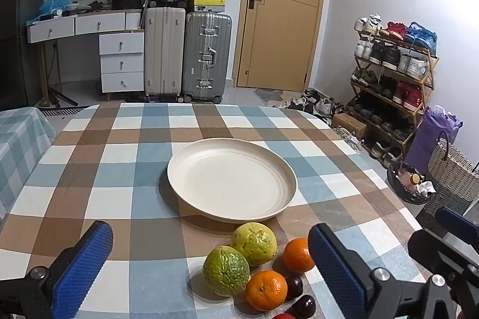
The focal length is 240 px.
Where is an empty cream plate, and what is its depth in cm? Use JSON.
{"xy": [231, 179], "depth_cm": 41.5}
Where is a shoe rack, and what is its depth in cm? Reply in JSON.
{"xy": [391, 84], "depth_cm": 143.8}
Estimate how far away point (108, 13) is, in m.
1.483
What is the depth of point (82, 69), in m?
2.110
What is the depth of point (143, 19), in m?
1.602
